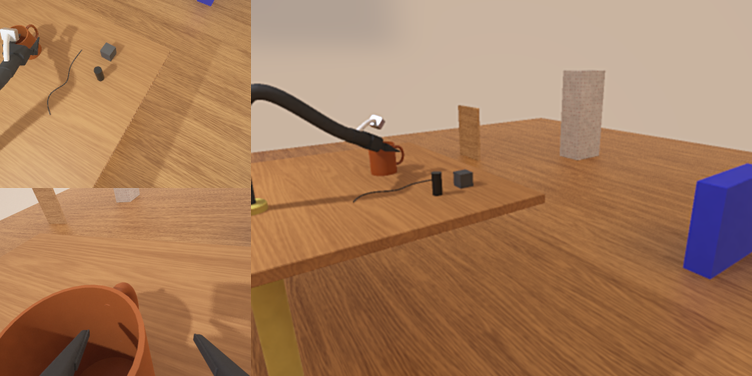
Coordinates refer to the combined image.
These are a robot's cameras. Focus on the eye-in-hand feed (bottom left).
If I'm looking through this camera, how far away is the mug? Estimated at 0.146 metres.
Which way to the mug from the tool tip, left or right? Going by the photo, left.
